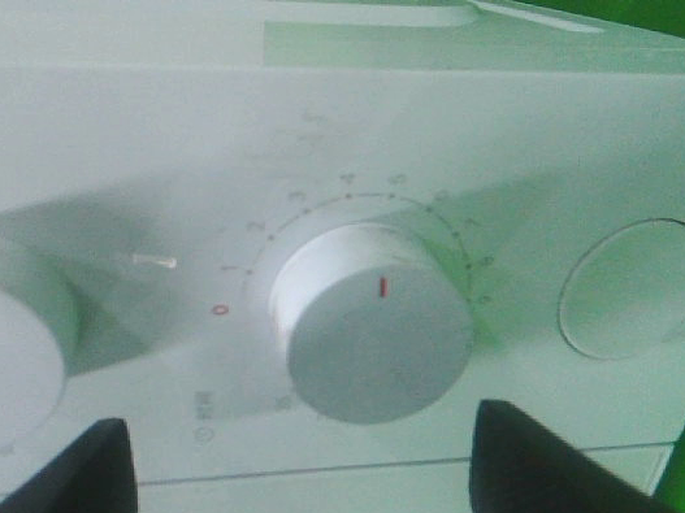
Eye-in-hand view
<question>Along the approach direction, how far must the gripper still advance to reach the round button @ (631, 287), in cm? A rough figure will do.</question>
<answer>The round button @ (631, 287): 3 centimeters.</answer>
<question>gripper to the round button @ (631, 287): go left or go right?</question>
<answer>The round button @ (631, 287)? right.</answer>
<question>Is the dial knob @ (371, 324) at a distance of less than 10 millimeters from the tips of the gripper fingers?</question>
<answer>no</answer>
